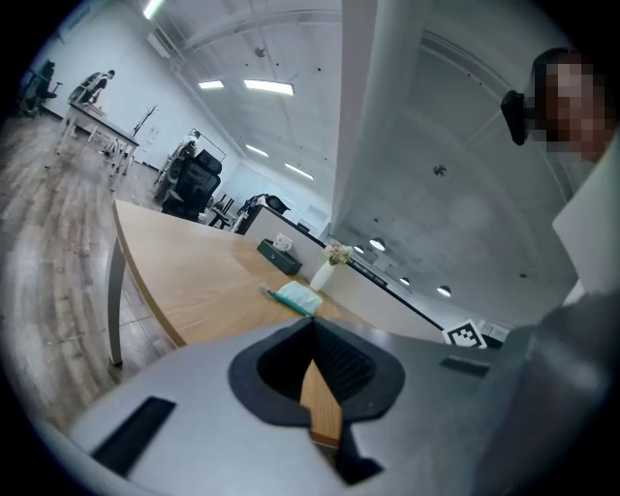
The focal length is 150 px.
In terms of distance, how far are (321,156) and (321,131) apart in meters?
0.917

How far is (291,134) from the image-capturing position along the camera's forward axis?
11.558 ft

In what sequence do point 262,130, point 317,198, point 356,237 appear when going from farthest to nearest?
point 356,237
point 317,198
point 262,130

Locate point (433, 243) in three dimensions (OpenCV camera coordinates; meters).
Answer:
(3.959, -0.090, 3.894)

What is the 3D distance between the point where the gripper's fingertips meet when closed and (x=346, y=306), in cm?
85.2

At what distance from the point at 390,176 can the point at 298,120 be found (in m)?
2.669

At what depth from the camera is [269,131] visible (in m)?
3.740

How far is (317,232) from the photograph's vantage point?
5.508 m

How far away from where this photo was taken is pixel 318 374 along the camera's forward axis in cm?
23.5

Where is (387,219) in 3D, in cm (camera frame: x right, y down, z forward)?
(264.2, -93.6, 467.2)

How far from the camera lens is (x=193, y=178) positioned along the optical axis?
1.176 meters

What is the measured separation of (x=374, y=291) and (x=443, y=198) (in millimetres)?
3281

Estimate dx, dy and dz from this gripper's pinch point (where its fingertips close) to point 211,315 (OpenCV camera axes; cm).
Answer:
(-17.8, 6.5, 9.9)

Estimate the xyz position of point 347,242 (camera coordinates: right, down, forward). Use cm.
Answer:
(161.8, -16.7, 631.3)

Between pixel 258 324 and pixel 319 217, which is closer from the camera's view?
pixel 258 324

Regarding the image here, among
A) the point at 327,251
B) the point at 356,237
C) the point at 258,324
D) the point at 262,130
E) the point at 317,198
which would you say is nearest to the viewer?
the point at 258,324

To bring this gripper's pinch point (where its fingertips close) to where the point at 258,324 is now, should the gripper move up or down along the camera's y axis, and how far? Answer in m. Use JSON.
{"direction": "down", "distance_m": 0.109}

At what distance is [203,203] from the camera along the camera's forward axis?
1372 millimetres

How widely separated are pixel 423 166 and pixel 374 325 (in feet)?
10.325

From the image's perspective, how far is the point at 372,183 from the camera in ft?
12.220

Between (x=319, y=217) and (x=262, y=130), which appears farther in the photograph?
(x=319, y=217)

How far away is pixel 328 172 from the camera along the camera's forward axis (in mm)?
4432

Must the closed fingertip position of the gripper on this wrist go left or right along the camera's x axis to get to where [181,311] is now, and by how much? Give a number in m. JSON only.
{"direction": "left", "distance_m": 0.205}

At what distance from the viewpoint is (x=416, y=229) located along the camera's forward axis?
3.995 metres

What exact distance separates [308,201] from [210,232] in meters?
5.132

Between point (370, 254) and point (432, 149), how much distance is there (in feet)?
16.374

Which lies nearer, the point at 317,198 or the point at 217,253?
the point at 217,253
